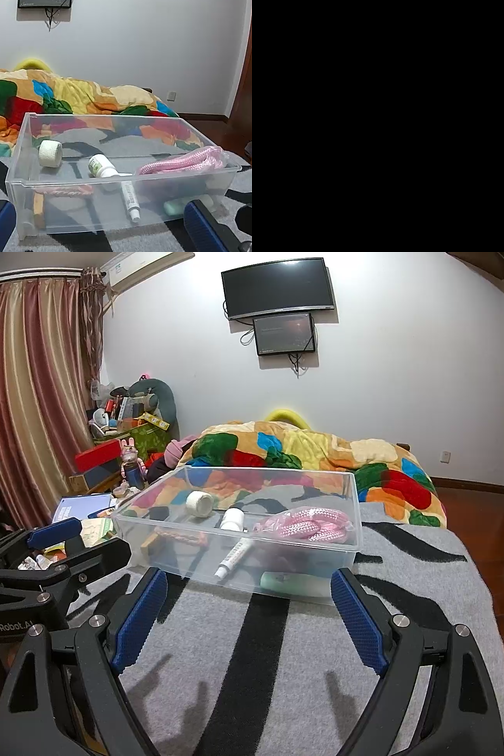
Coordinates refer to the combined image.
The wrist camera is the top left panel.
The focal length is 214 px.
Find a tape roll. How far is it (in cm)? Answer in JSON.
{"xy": [50, 153], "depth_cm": 28.4}
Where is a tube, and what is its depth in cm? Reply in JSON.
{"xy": [131, 200], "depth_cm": 19.6}
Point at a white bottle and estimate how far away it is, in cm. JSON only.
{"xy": [100, 165], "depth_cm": 27.6}
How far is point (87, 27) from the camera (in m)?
1.51
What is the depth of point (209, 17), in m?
1.62
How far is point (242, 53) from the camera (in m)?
1.85
